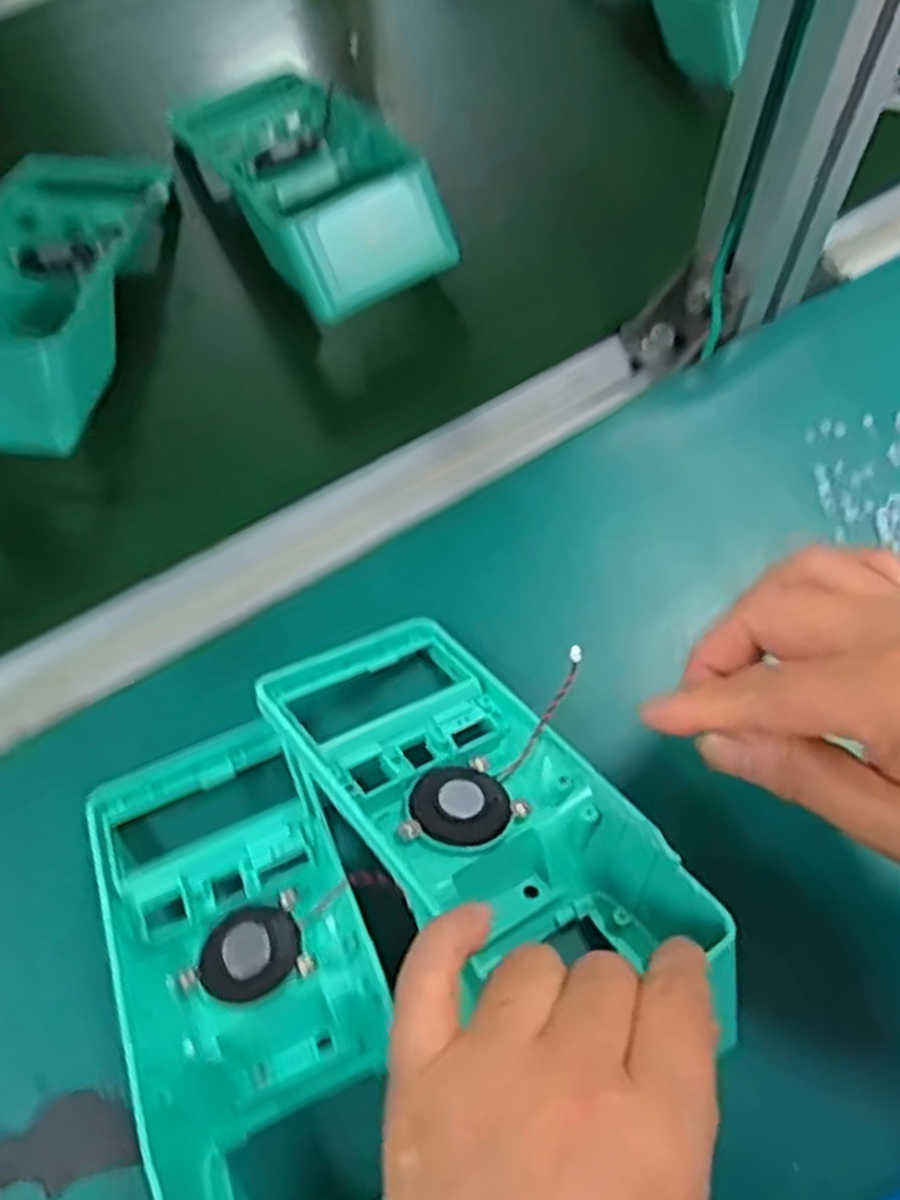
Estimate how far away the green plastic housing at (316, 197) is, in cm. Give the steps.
Endpoints: (243, 87), (410, 287)
True size ~ 13.3 cm
Size in the image = sqrt((410 - 243)**2 + (287 - 87)**2) = 261 px
Focal length ~ 930 px
Distance = focal length * true size / size in the image = 930 * 13.3 / 261 = 47.4 cm
